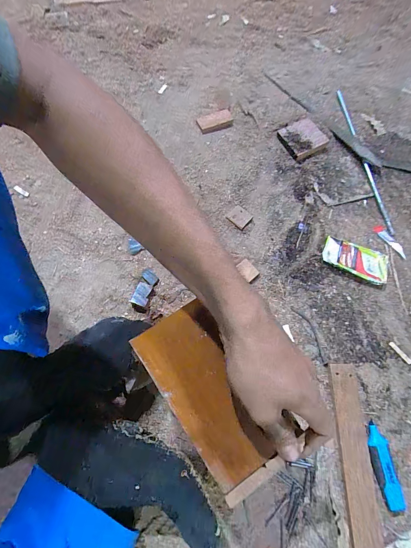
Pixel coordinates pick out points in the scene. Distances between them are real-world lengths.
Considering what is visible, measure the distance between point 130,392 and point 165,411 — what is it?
0.06 m

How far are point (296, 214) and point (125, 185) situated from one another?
0.41m

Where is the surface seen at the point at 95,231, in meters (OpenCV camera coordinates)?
(-0.203, -0.080, 0.513)

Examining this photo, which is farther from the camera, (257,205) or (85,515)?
(257,205)

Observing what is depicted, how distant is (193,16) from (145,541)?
1.35 m

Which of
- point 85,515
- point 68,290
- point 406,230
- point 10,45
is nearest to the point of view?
point 10,45

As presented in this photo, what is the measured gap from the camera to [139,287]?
0.46 meters

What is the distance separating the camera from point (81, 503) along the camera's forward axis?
0.926 feet

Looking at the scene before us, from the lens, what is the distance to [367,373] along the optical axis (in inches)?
16.48

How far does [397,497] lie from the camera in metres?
0.35

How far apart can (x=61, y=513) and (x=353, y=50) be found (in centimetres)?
112.6

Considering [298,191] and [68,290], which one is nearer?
[68,290]

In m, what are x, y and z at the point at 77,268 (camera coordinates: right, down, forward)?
(-0.225, -0.010, 0.489)

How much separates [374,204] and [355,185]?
5.2cm

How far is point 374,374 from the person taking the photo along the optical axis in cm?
41.8

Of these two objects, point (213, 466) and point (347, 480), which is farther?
point (347, 480)

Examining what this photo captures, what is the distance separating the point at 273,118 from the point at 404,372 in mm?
571

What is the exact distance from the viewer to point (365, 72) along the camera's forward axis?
763 millimetres

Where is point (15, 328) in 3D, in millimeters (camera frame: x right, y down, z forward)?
(-206, 59, 300)

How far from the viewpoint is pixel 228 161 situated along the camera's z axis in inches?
23.47

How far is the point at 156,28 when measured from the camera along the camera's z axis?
887 mm

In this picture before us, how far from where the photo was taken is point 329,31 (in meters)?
0.84

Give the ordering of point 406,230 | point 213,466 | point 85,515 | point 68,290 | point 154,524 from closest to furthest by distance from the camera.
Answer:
point 213,466 < point 85,515 < point 154,524 < point 68,290 < point 406,230
